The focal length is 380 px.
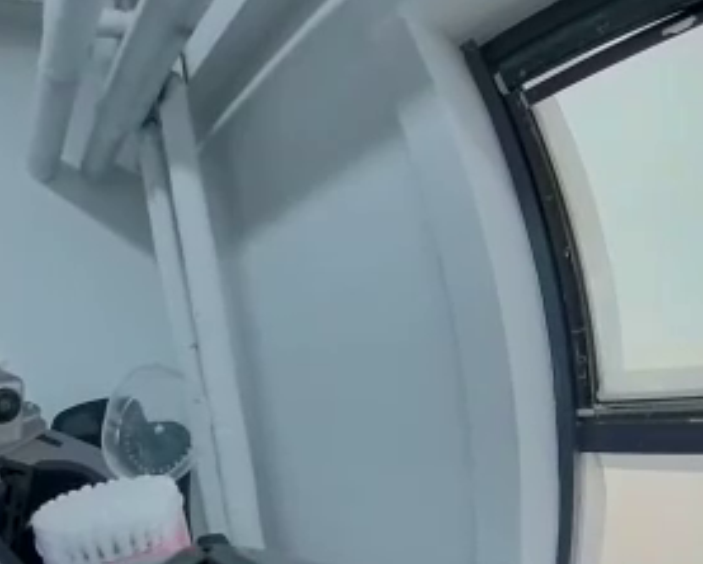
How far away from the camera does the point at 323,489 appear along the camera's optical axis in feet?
2.985

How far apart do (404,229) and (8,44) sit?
1.626m

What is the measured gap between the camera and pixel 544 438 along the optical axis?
728mm

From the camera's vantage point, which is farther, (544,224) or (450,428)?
(544,224)

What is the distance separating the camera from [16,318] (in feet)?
2.868

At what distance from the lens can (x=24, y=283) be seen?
92.1 centimetres

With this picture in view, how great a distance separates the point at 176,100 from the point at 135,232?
0.528m

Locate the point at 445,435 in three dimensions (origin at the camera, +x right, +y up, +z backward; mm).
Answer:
(185, -275, -706)

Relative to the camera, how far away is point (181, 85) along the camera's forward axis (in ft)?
3.271

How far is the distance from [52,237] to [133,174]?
16.54 inches

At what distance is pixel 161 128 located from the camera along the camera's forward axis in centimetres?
98.8

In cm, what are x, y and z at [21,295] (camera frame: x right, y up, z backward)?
(-99.3, -0.2, -90.4)

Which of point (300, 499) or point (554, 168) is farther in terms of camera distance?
point (300, 499)

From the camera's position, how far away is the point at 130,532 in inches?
3.38

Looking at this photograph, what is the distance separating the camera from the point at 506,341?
0.641 metres

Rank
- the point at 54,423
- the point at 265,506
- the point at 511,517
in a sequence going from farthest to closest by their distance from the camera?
the point at 265,506 → the point at 54,423 → the point at 511,517

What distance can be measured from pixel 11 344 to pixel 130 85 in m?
0.835

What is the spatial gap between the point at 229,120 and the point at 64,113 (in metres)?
0.485

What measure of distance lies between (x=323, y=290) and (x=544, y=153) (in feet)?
1.863

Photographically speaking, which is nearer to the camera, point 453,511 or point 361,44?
point 453,511

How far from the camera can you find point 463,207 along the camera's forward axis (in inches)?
26.83

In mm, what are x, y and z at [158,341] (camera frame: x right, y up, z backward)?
(-658, -196, -1208)

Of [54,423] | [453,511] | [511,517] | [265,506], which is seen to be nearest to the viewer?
[511,517]
